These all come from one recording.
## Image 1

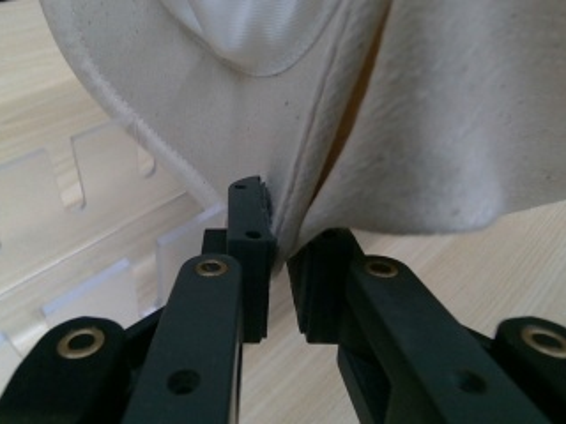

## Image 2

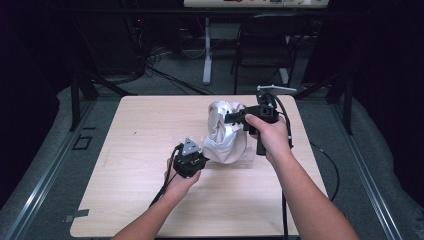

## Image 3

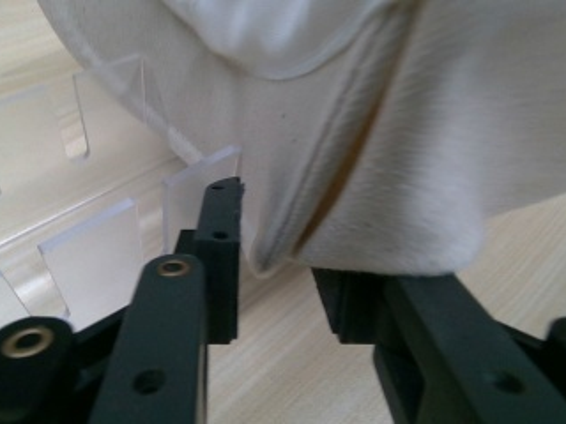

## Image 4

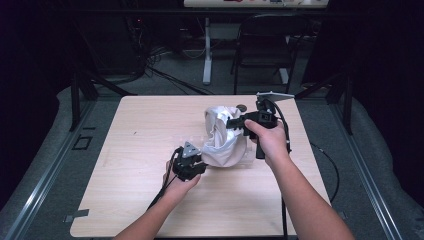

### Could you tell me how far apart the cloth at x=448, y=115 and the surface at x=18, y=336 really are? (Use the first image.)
185mm.

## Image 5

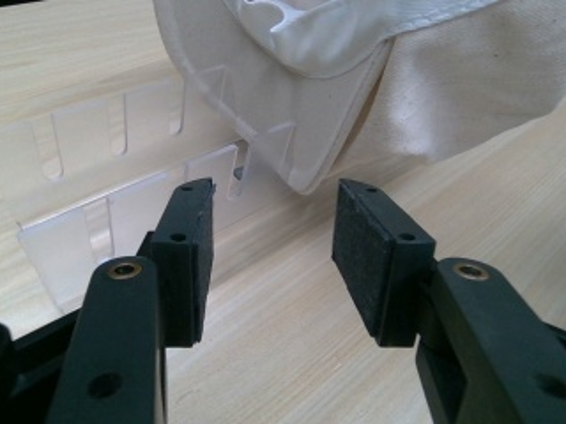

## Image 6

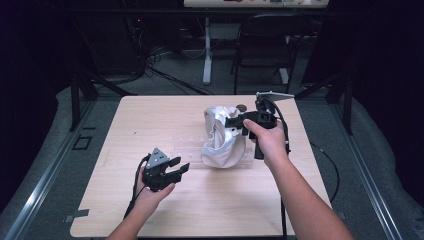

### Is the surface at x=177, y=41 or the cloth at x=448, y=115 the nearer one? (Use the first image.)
The cloth at x=448, y=115.

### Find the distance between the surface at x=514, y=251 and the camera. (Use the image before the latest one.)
274mm.

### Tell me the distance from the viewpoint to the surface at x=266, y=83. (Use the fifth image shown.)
222mm.

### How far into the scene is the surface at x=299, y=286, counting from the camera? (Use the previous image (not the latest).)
224mm.

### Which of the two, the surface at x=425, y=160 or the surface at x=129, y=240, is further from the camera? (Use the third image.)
The surface at x=129, y=240.

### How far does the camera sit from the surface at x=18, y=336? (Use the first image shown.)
158mm.

